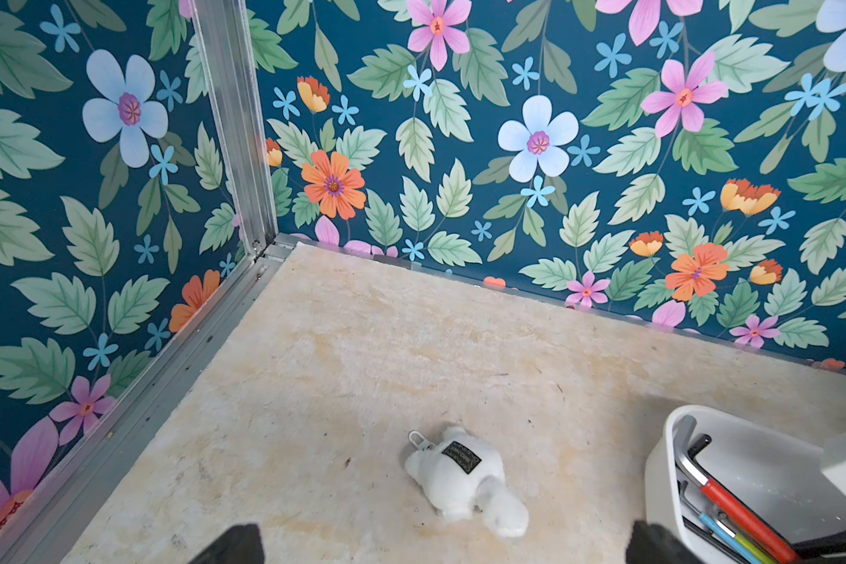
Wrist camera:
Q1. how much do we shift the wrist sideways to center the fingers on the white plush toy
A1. right: 0.3 centimetres

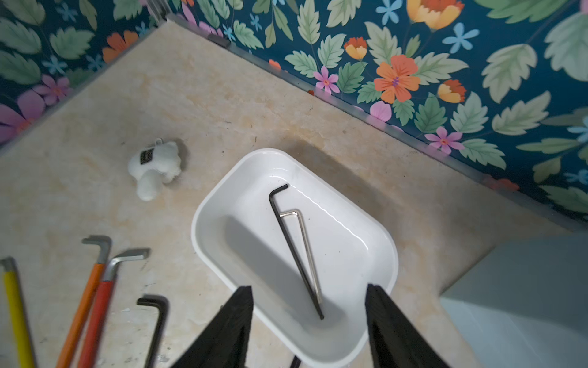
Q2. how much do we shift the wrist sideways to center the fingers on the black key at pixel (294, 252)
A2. left: 0.7 centimetres

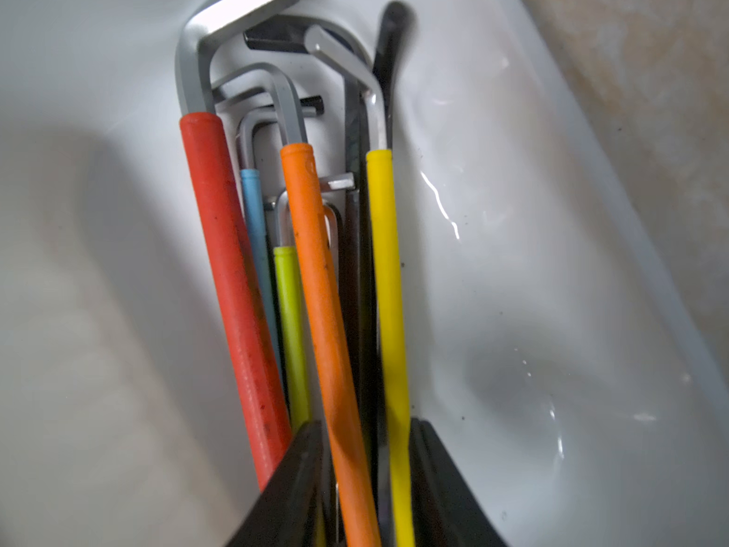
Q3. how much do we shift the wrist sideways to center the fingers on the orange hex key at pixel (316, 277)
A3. left: 1.1 centimetres

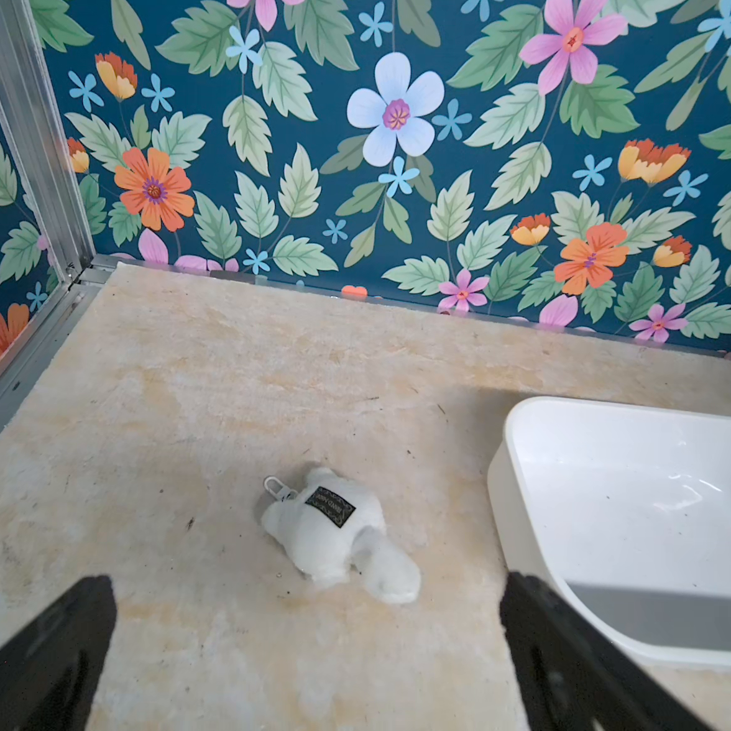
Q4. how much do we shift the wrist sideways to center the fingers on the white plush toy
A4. right: 1.0 centimetres

